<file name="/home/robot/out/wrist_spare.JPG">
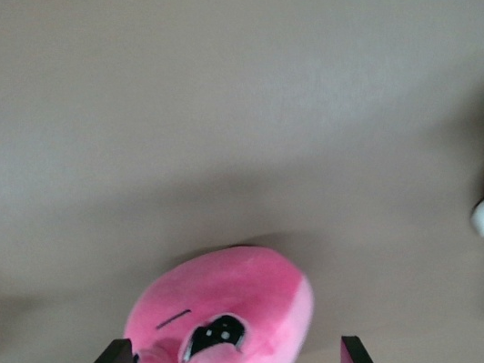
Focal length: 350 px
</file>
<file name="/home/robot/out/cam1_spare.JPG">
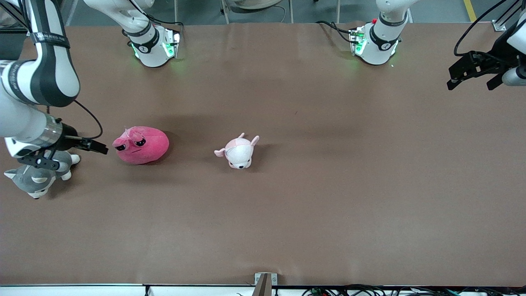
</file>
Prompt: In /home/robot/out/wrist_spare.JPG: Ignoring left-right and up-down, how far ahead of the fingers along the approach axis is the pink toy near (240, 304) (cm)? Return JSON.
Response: {"result_cm": 11.2}

